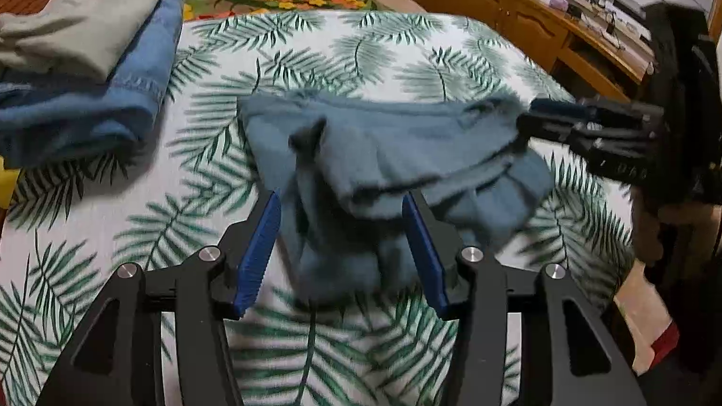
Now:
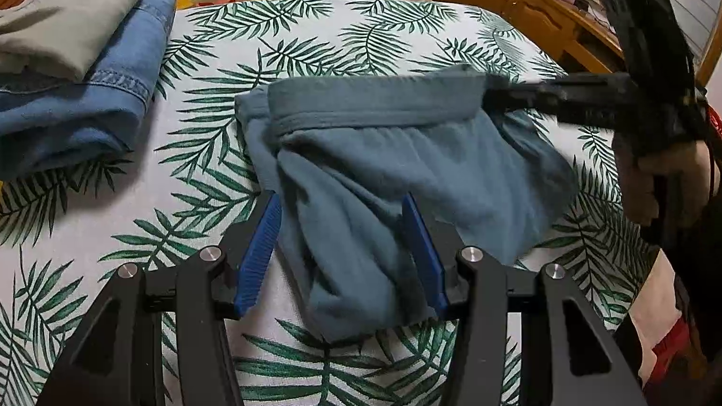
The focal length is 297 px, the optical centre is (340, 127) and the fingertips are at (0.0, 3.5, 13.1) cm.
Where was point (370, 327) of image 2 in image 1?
[349, 289]
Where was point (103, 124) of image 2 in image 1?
[122, 118]
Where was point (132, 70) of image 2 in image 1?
[147, 74]
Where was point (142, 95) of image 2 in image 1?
[156, 96]
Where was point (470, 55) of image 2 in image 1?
[453, 63]
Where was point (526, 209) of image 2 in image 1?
[508, 203]
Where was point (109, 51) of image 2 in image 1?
[128, 57]
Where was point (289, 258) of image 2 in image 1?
[280, 233]
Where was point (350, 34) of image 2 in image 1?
[341, 45]
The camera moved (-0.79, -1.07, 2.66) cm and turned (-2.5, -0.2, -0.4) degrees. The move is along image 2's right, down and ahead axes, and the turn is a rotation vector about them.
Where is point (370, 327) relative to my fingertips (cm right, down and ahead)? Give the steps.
In image 1: (349, 289)
Lens distortion: too large to triangulate
Depth ≈ 9.8 cm
Right of the camera ≈ 1.2 cm
Down from the camera ≈ 8.0 cm
From the fingertips = (right, down, depth) − fingertips = (1.2, 8.0, 9.8) − (0.0, 3.5, 13.1) = (1.2, 4.5, -3.3) cm
Would closing now pinch that exact spot? no
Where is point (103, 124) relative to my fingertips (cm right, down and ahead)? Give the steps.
In image 1: (122, 118)
Lens distortion: too large to triangulate
Depth ≈ 12.0 cm
Right of the camera ≈ -12.7 cm
Down from the camera ≈ -0.2 cm
From the fingertips = (right, down, depth) − fingertips = (-12.7, -0.2, 12.0) − (0.0, 3.5, 13.1) = (-12.7, -3.7, -1.1) cm
Would closing now pinch that exact spot? no
